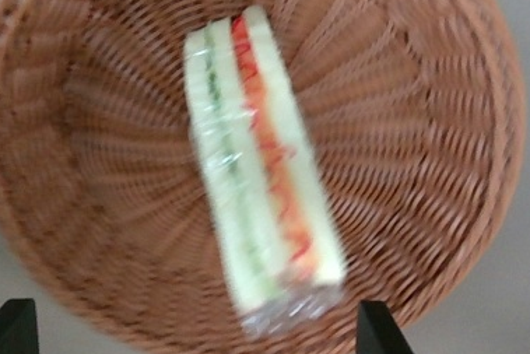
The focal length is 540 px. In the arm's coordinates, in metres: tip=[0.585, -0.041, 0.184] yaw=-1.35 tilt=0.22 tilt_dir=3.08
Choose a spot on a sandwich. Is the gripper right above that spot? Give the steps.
Sandwich: at (258, 170)
Going straight down, the gripper lands at: (225, 178)
Gap right in the picture: about 0.015 m
Gap up in the picture: about 0.004 m
Picture right, in the arm's axes = (cos(yaw), sin(yaw)) = (cos(-1.35), sin(-1.35)) = (0.219, -0.976)
Picture up, in the arm's axes = (-sin(yaw), cos(yaw)) = (0.976, 0.219)
Move = gap right * picture right + gap up * picture up = 0.015 * (0.219, -0.976) + 0.004 * (0.976, 0.219) = (0.007, -0.014) m
New position = tip + move = (0.585, -0.041) + (0.007, -0.014) = (0.592, -0.055) m
Length of the move = sqrt(0.007^2 + (-0.014)^2) = 0.016 m
Lined up (within 0.02 m)? 0.016 < 0.02, so yes
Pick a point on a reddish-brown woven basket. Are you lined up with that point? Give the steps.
Reddish-brown woven basket: at (56, 211)
Going straight down, the gripper lands at: (225, 178)
Gap right in the picture: about -0.110 m
Gap up in the picture: about -0.054 m
Picture right, in the arm's axes = (cos(yaw), sin(yaw)) = (cos(-1.35), sin(-1.35)) = (0.219, -0.976)
Picture up, in the arm's axes = (-sin(yaw), cos(yaw)) = (0.976, 0.219)
Move = gap right * picture right + gap up * picture up = -0.110 * (0.219, -0.976) + (-0.054) * (0.976, 0.219) = (-0.077, 0.096) m
New position = tip + move = (0.585, -0.041) + (-0.077, 0.096) = (0.508, 0.055) m
Length of the move = sqrt((-0.077)^2 + 0.096^2) = 0.123 m
Lined up (within 0.02 m)? 0.123 >= 0.02, so no
